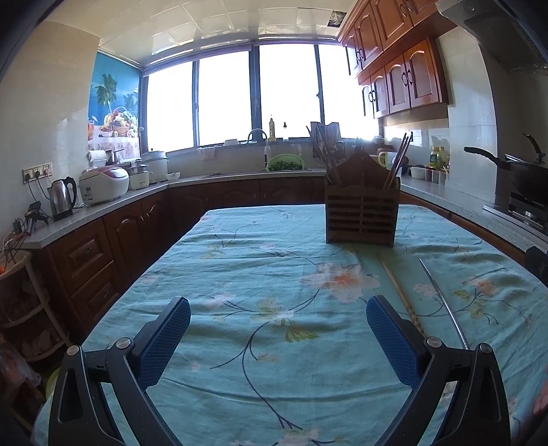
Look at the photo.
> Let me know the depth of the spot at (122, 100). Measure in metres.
1.49 m
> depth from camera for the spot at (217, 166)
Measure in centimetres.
190 cm
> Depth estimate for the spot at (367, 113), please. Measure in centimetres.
165 cm
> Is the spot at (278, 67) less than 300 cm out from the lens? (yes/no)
Yes
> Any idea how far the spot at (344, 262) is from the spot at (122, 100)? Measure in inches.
95 in
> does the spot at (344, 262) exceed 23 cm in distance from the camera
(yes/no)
Yes
